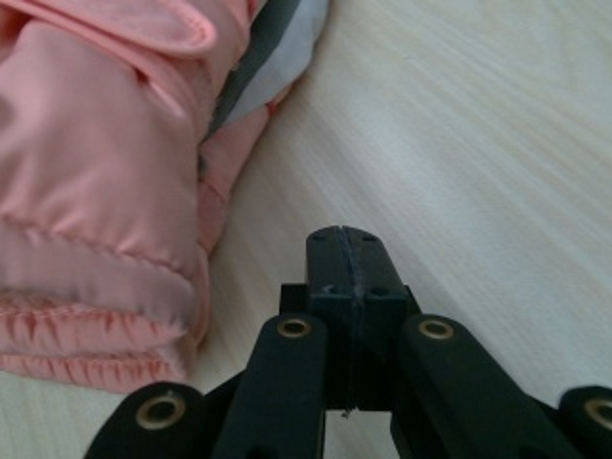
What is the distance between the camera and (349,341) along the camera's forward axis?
7.9cm

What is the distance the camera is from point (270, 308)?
135mm

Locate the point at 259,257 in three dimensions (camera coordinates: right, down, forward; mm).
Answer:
(-16, 10, 143)

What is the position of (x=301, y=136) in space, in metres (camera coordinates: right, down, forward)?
(-0.002, -0.035, 0.159)

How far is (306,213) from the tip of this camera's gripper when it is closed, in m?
0.036

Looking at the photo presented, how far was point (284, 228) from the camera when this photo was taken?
0.145m

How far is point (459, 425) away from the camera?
5.2 cm

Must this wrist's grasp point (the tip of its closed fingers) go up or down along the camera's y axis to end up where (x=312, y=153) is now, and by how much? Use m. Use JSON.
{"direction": "up", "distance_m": 0.035}

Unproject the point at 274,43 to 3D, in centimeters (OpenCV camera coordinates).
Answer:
(-1.2, -6.9, 15.4)

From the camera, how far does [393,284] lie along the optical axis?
0.267 ft

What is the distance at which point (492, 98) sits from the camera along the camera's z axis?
154 millimetres

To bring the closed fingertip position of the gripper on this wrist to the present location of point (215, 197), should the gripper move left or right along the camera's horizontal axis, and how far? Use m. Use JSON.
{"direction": "left", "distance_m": 0.038}

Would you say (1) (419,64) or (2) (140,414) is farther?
(1) (419,64)

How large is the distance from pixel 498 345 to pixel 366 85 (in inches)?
4.13

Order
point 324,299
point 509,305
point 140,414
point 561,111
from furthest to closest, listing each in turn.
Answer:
point 561,111
point 509,305
point 324,299
point 140,414

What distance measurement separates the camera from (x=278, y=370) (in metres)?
0.062

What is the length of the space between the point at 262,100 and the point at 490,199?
0.286 feet

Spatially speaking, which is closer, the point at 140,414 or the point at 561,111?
the point at 140,414

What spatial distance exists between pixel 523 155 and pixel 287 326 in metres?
0.113

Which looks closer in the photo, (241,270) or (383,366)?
(383,366)

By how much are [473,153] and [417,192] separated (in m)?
0.024

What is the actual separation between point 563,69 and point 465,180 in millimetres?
59

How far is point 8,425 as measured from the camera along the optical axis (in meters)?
0.133

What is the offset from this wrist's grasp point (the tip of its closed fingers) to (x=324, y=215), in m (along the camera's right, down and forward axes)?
(0.000, -0.011, 0.033)

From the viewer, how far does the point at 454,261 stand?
0.133 m

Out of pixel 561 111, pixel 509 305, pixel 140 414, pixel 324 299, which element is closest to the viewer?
pixel 140 414
